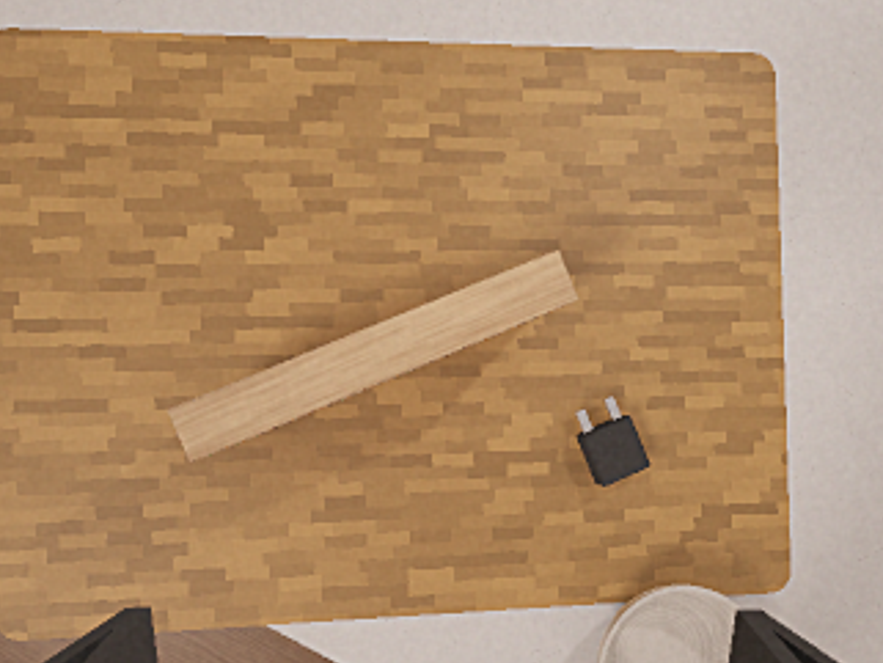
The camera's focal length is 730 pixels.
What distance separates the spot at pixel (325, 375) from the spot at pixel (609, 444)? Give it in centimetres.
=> 21.2 centimetres
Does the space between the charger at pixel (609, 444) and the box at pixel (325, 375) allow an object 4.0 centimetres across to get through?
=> yes
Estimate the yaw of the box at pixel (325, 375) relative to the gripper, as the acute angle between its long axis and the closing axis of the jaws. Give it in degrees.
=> 23°
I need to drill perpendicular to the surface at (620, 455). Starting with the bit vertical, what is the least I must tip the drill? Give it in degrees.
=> 0°
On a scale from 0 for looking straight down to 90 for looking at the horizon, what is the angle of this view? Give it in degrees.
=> 8°
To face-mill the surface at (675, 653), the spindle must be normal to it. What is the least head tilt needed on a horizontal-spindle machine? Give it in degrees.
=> 89°
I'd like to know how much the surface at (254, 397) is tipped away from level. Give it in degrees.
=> 0°
